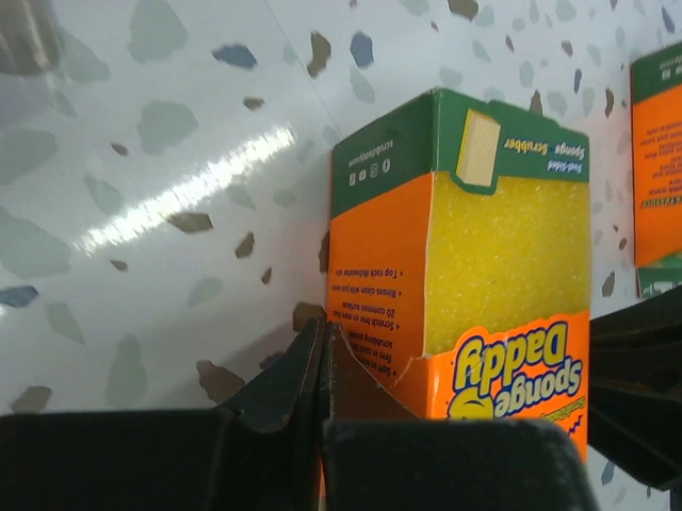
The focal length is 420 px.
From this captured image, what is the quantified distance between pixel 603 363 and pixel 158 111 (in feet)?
0.58

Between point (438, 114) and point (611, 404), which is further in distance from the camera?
point (611, 404)

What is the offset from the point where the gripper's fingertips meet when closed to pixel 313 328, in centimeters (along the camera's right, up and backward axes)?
(-0.2, 0.3, 1.8)

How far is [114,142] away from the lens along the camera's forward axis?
134mm

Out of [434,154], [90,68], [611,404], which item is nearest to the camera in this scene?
[434,154]

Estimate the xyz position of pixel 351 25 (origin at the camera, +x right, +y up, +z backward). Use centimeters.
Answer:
(0.1, 10.0, -17.7)

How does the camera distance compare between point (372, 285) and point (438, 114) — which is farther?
point (372, 285)

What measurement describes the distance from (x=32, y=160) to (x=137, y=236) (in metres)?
0.04

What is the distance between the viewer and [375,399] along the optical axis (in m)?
0.08

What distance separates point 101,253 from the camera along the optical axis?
0.13 metres

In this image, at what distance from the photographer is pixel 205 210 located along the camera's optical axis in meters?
0.15

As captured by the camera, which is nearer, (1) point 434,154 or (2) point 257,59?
(1) point 434,154

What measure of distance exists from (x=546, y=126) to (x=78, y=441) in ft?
0.46

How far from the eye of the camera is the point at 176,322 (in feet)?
0.46

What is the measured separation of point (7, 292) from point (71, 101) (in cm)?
6.1

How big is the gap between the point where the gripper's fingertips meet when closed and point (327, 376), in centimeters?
5.6

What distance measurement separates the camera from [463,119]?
0.11 metres

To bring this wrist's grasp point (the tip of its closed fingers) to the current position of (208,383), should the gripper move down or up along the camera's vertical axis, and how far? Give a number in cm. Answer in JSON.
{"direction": "down", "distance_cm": 1.9}

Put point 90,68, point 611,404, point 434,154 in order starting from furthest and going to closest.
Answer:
point 611,404, point 90,68, point 434,154

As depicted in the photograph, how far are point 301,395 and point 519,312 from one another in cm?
7.5

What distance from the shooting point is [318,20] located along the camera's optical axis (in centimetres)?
17.0

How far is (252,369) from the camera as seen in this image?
0.15m

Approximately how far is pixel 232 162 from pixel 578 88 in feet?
0.72

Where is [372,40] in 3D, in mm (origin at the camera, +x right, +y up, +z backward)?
(11, 96, -182)

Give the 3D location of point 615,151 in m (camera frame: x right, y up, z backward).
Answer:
(0.174, 0.070, -0.268)

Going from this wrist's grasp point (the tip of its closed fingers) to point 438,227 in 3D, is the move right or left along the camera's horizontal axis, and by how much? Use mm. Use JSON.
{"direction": "right", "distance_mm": 32}

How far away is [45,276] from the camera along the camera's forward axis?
124mm
